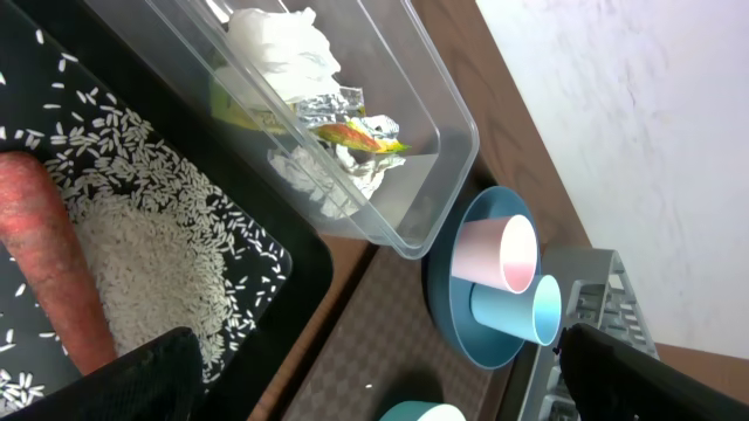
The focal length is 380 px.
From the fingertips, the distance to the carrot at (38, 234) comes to 177 mm.
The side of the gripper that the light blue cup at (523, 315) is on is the right.
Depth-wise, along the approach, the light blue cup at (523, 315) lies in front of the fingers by 238 mm.
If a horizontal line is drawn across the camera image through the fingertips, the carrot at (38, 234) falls above it.
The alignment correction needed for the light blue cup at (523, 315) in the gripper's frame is 153 mm right and 200 mm down.
